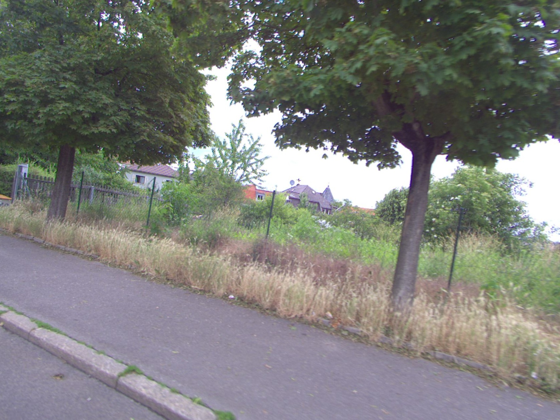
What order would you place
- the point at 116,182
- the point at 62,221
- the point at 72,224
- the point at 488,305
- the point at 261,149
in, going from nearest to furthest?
the point at 488,305 → the point at 72,224 → the point at 62,221 → the point at 261,149 → the point at 116,182

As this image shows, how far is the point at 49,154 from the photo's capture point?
8.37m

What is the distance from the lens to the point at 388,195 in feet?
198

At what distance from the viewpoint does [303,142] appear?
211 inches

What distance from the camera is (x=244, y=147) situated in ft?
68.2

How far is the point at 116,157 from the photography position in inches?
309

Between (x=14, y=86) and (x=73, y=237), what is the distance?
10.0 feet

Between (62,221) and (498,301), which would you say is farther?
(62,221)

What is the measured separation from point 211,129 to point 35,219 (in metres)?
5.16

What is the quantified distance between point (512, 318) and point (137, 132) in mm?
6590

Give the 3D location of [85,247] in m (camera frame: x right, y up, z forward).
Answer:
(-3.88, -0.72, 6.87)

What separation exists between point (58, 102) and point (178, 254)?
3.23m

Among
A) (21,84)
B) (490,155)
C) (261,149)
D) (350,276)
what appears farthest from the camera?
(261,149)

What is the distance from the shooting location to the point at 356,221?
20.6m

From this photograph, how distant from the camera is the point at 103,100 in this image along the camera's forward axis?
6.23 m

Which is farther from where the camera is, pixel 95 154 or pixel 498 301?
pixel 95 154

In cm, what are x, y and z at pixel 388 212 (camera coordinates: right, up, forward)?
(1858, -47, 5921)

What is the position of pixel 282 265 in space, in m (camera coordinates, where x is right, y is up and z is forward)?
(0.04, -0.93, 5.93)

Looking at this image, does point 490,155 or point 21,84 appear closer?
point 490,155

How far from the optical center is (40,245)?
297 inches

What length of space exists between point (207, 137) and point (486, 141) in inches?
293

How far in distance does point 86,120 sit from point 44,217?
13.2 ft

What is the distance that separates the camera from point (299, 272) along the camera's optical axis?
205 inches
